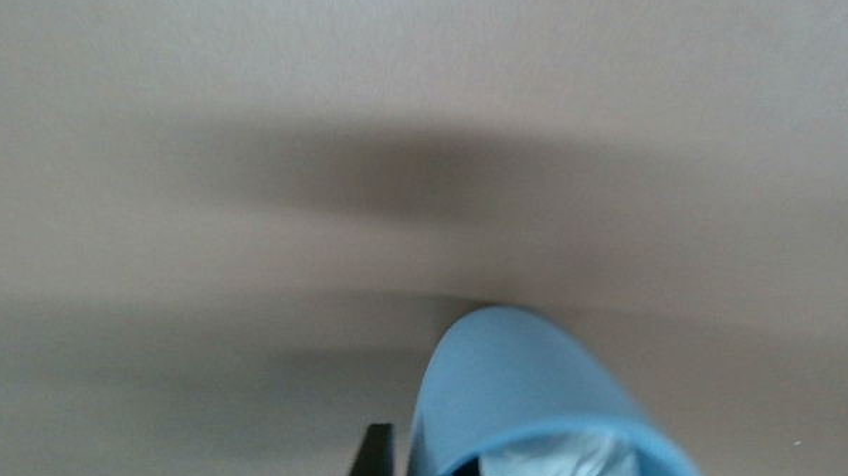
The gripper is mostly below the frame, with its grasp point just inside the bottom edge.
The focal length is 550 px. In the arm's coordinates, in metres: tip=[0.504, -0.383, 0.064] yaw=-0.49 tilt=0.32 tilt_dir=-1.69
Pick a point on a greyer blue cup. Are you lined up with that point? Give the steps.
Greyer blue cup: at (509, 378)
Going straight down, the gripper lands at: (420, 457)
Offset right in the picture ≈ 0.030 m
Offset up in the picture ≈ 0.016 m
Picture right, in the arm's axes = (cos(yaw), sin(yaw)) = (cos(-0.49), sin(-0.49)) = (0.882, -0.471)
Picture up, in the arm's axes = (-sin(yaw), cos(yaw)) = (0.471, 0.882)
Move = offset right * picture right + offset up * picture up = 0.030 * (0.882, -0.471) + 0.016 * (0.471, 0.882) = (0.034, 0.000) m
New position = tip + move = (0.504, -0.383) + (0.034, 0.000) = (0.538, -0.383) m
Distance to move = sqrt(0.034^2 + 0.000^2) = 0.034 m
Lined up (within 0.02 m)? 0.034 >= 0.02, so no
